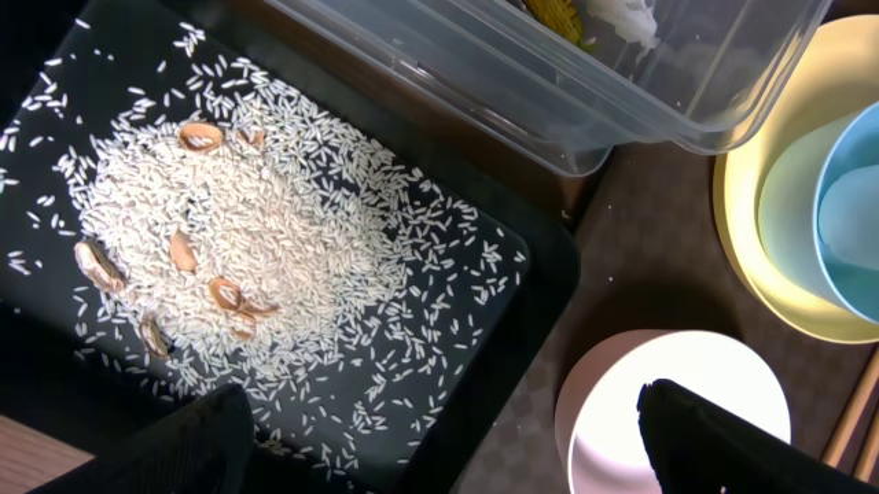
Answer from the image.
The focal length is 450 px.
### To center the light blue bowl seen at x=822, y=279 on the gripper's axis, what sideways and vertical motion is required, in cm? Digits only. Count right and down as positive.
[19.1, 3.9]

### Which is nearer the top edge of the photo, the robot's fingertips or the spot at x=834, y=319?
The spot at x=834, y=319.

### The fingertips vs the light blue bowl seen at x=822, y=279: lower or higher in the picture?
Lower.

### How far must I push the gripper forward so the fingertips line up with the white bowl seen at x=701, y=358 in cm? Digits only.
11.7

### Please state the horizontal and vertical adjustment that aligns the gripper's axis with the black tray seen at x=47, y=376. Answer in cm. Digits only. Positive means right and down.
[-18.4, 7.2]

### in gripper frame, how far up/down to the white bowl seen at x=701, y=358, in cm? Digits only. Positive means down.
8.5

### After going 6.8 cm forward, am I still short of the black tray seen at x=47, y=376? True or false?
True.

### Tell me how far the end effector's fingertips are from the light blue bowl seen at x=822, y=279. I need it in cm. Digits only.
23.0

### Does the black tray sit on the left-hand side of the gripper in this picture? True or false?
True.

